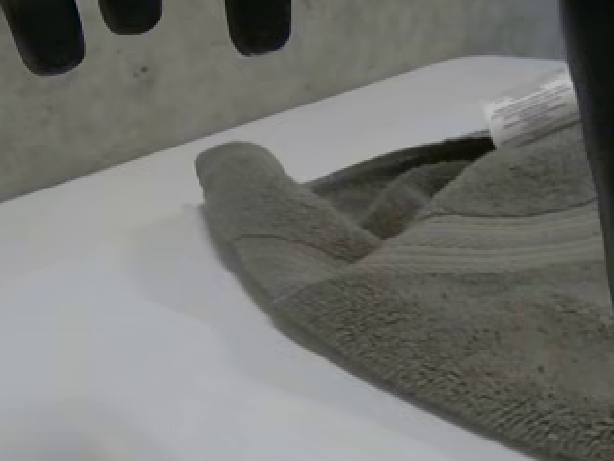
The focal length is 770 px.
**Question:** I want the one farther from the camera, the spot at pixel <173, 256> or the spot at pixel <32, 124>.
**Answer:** The spot at pixel <32, 124>.

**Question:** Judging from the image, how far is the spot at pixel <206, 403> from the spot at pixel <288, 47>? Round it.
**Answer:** 54 cm.

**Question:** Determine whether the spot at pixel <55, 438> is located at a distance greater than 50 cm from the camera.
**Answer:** No.

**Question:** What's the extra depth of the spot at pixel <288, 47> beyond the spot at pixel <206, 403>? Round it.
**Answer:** 48 cm.

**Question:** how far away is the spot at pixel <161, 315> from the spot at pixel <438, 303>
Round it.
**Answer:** 16 cm.

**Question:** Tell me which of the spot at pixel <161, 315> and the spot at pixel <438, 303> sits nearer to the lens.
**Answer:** The spot at pixel <438, 303>.

